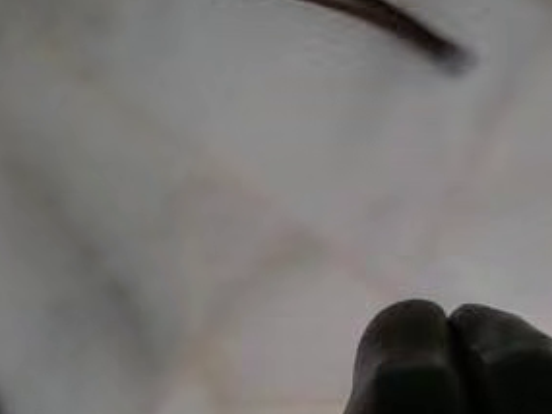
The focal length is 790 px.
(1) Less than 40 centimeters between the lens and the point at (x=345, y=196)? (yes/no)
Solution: No.
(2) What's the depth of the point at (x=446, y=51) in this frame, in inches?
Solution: 26.6 inches.
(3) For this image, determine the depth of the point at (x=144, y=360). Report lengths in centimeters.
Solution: 64.9 centimeters.
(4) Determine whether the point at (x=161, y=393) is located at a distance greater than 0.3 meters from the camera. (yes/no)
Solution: Yes.
